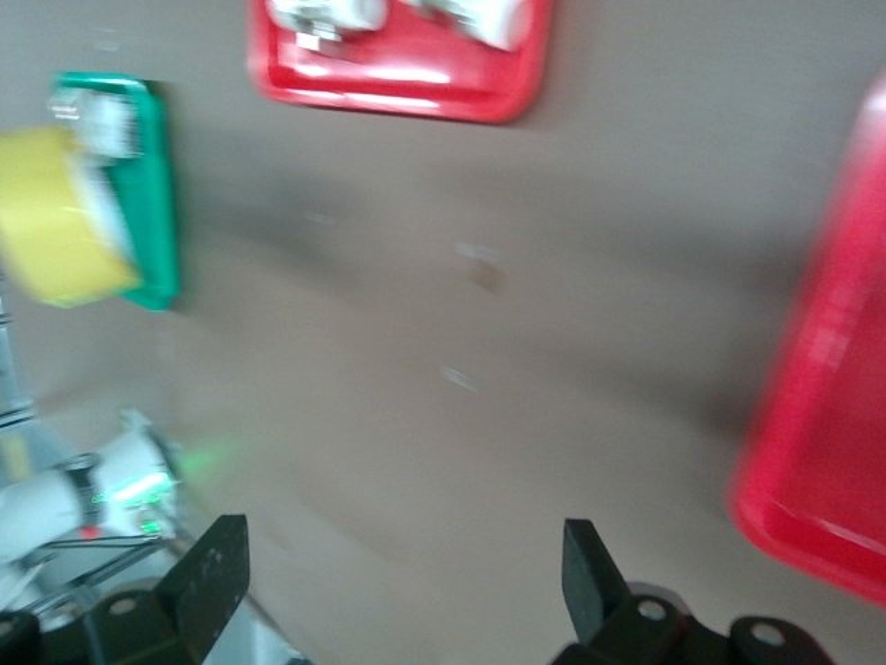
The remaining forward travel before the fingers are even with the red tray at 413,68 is 13.9 inches.
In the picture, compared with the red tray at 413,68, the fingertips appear lower.
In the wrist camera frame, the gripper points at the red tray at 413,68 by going up.
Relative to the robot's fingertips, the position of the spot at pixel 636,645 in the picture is lower.
